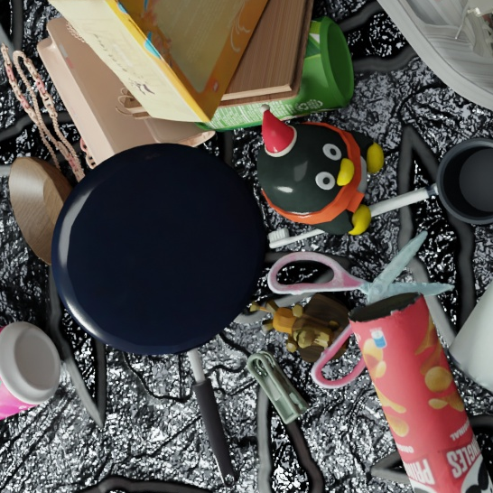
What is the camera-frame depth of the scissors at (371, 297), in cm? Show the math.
Edges: (296, 293), (425, 231)
Actual size across the line of sight ≈ 13.0 cm
Size in pixels = √((425 - 296)² + (293 - 231)²) = 143 px
Focal length ≈ 830 px
Distance from the camera = focal length · actual size / size in pixels = 830 · 13.0 / 143 = 75.5 cm
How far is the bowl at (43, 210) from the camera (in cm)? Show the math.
Edges: (56, 167), (33, 252)
Actual size across the line of sight ≈ 9.0 cm
Size in pixels = √((56 - 33)² + (252 - 167)²) = 88 px
Distance from the camera = focal length · actual size / size in pixels = 830 · 9.0 / 88 = 84.9 cm
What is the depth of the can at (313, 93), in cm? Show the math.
Edges: (210, 129), (330, 18)
Actual size across the line of sight ≈ 15.1 cm
Size in pixels = √((330 - 210)² + (129 - 18)²) = 163 px
Distance from the camera = focal length · actual size / size in pixels = 830 · 15.1 / 163 = 76.9 cm
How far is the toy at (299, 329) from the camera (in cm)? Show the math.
Edges: (253, 302), (316, 360)
Actual size across the line of sight ≈ 8.0 cm
Size in pixels = √((316 - 253)² + (360 - 302)²) = 86 px
Distance from the camera = focal length · actual size / size in pixels = 830 · 8.0 / 86 = 77.2 cm
